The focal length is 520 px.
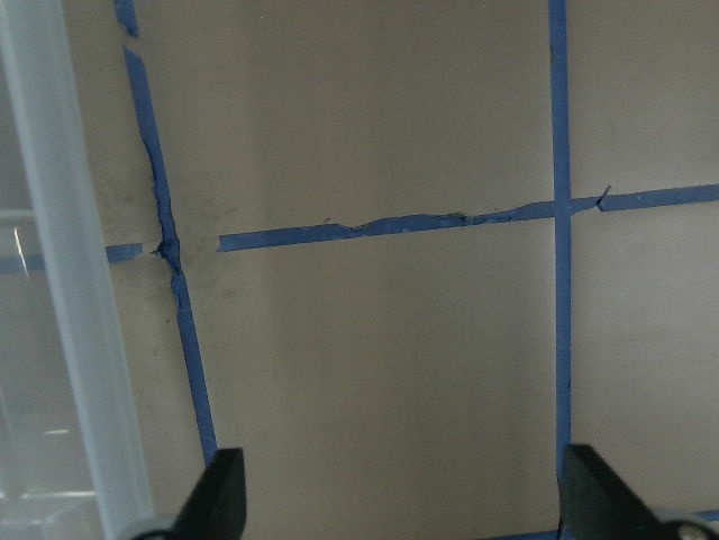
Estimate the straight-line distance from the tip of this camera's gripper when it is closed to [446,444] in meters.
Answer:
0.21

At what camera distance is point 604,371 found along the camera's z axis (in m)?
0.34

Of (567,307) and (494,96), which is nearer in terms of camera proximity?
(494,96)

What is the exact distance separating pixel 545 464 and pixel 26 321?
354 millimetres

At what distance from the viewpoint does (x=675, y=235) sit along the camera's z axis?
323mm

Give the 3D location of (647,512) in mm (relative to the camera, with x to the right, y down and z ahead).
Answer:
(61, 53, 111)

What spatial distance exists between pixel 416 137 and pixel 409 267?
78mm

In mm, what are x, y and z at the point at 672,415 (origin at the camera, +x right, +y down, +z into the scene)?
(209, 102, 354)

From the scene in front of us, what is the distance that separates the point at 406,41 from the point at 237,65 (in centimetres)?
9.5

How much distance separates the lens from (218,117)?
29.7 centimetres

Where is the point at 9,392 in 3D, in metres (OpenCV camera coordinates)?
(-0.232, 0.081, 0.335)

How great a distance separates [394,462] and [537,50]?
276 millimetres

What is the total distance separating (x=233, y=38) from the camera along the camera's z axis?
0.943 ft

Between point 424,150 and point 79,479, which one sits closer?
point 424,150

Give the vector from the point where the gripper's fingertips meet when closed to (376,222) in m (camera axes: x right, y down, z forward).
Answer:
(-0.004, -0.087, 0.155)

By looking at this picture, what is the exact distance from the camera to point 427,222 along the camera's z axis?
31.6 cm

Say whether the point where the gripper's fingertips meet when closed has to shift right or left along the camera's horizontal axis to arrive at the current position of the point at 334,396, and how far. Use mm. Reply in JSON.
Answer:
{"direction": "left", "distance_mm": 32}

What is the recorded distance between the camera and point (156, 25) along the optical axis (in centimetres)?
28.5

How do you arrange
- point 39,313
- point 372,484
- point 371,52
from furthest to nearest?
1. point 372,484
2. point 39,313
3. point 371,52

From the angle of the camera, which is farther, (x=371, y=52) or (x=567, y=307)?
(x=567, y=307)

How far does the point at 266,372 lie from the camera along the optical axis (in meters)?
0.34

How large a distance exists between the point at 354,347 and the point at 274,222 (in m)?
0.09

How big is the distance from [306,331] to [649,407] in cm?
23.8

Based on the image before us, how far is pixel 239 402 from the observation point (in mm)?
341

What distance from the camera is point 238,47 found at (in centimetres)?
28.9

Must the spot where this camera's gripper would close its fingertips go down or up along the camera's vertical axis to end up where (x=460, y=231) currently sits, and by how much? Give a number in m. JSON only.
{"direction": "up", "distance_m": 0.082}

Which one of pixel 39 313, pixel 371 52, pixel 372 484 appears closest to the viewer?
pixel 371 52
